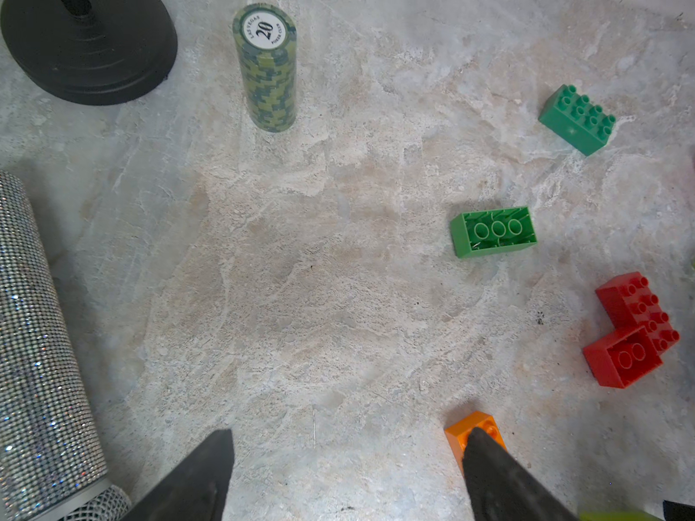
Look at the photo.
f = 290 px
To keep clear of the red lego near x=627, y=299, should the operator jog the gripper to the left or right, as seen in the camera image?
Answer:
left
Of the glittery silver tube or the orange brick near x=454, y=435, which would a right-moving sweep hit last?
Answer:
the orange brick
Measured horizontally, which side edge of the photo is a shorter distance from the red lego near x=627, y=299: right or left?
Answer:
right
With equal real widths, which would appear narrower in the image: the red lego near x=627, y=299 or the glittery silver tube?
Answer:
the red lego
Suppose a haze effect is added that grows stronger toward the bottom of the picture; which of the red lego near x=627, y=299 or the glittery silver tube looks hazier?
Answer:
the glittery silver tube
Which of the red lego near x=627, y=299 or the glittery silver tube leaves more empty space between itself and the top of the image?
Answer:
the glittery silver tube
